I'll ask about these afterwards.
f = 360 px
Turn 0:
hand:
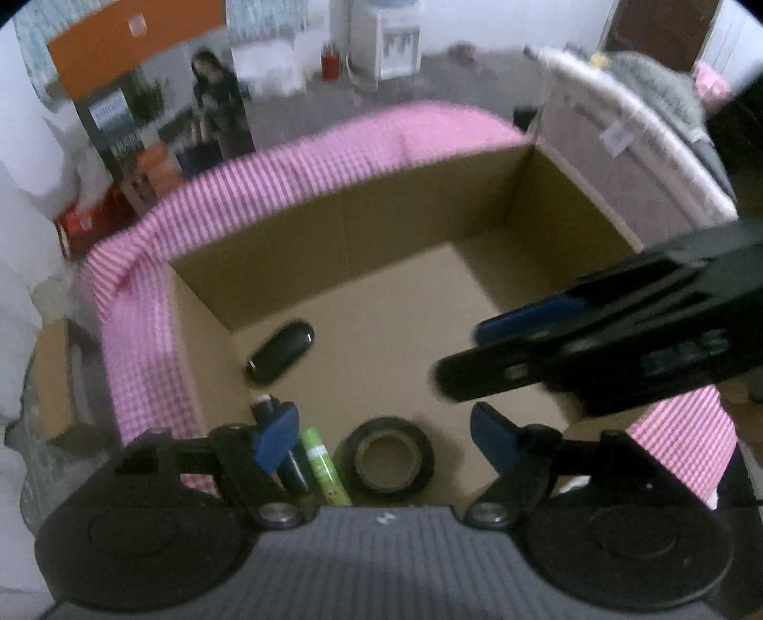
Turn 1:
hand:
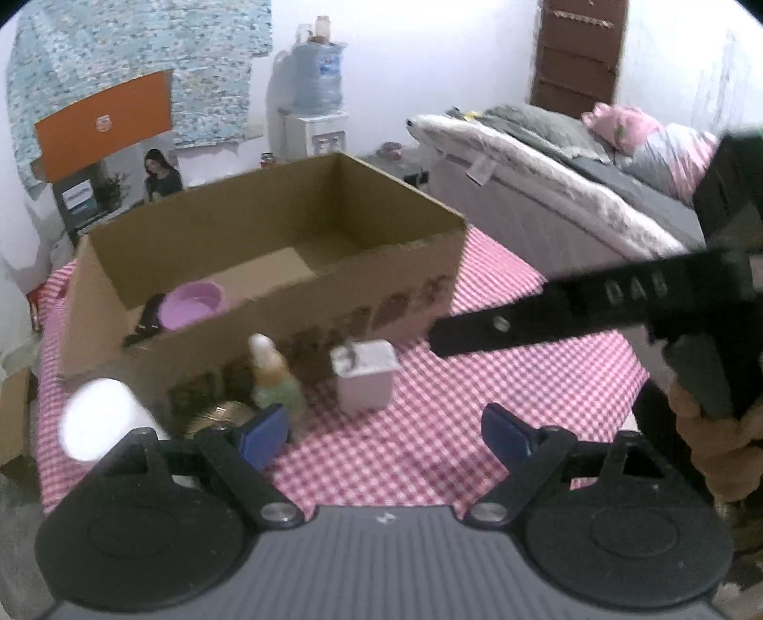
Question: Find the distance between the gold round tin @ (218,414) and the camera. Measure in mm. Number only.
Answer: 216

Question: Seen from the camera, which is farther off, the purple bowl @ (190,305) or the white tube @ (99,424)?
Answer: purple bowl

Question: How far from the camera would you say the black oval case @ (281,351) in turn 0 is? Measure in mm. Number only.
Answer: 287

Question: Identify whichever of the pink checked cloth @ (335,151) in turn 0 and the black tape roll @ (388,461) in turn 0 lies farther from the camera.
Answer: pink checked cloth

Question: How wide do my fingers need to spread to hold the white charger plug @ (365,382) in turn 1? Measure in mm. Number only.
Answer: 44

